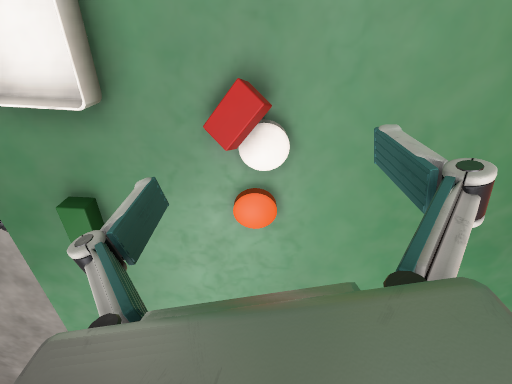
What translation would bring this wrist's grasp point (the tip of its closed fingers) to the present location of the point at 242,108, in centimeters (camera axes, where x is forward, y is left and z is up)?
(8.1, 1.8, 6.7)

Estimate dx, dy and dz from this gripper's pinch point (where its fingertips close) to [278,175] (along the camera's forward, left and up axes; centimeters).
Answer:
(16.1, -2.5, 0.6)

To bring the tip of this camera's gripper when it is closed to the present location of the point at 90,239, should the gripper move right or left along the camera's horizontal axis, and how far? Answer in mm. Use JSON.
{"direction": "left", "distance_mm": 84}

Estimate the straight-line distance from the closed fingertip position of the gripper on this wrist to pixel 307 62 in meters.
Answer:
0.16

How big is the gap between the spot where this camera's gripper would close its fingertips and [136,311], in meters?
0.11

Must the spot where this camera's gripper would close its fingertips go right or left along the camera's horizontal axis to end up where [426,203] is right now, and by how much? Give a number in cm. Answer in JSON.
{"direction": "right", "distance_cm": 7.3}

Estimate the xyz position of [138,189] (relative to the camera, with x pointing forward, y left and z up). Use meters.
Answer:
(0.161, 0.074, 0.002)

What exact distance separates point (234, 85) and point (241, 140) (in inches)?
2.25

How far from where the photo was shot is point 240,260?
416 millimetres

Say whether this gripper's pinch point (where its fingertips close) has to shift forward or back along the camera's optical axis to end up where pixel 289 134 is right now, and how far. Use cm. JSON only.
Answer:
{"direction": "forward", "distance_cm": 13.1}

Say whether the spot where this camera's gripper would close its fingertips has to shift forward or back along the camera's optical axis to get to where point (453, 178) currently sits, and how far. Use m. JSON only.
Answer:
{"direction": "back", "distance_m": 0.073}

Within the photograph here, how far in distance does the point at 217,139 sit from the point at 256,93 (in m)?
0.06

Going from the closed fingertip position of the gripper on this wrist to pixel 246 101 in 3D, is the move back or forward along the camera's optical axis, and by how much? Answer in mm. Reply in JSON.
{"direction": "forward", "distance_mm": 78}

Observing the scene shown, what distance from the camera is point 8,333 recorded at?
204.6 centimetres

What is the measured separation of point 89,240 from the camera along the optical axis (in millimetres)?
122

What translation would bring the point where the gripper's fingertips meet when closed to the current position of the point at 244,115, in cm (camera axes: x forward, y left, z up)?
(8.2, 1.6, 6.1)

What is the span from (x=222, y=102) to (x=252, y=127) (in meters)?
0.04

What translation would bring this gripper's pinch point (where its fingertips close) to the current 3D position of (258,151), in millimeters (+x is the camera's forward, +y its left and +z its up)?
(126, 1, 32)

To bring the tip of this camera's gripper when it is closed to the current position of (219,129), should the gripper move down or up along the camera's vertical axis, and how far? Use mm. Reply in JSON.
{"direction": "up", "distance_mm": 50}

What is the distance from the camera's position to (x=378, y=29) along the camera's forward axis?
247 mm
